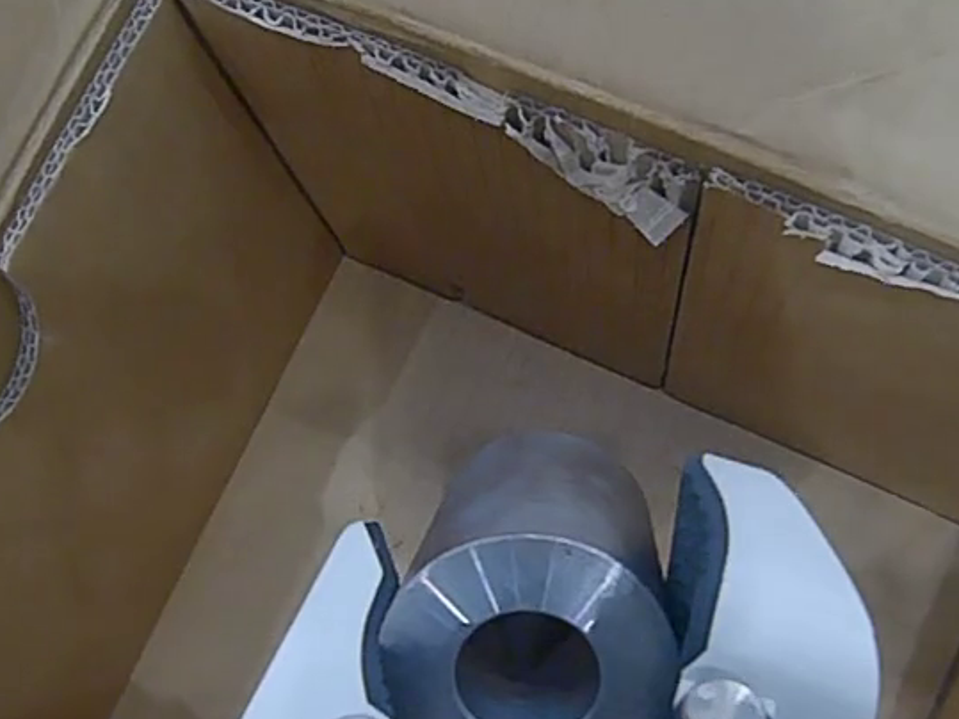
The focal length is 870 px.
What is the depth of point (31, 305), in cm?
22.0
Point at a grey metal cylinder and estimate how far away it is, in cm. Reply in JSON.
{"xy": [529, 645], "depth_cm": 11.1}
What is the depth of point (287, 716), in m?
0.10
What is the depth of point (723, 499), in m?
0.11
